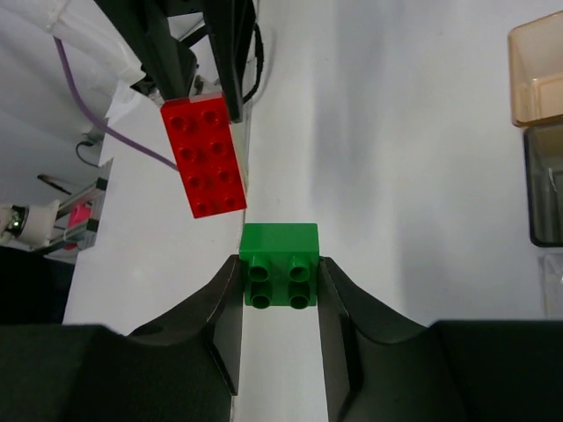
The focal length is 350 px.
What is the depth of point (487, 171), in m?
0.293
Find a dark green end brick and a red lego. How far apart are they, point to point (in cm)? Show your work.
Dark green end brick: pixel (278, 254), depth ≈ 13.5 cm
Red lego: pixel (196, 120), depth ≈ 17.3 cm
Gap in the image plane ≈ 7.6 cm
Depth gap = 17.3 - 13.5 = 3.8 cm
Straight-line distance = sqrt(gap in the image plane^2 + depth gap^2) = sqrt(7.6^2 + 3.8^2) = 8.5 cm
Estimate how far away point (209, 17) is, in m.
0.188
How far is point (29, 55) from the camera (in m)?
0.969
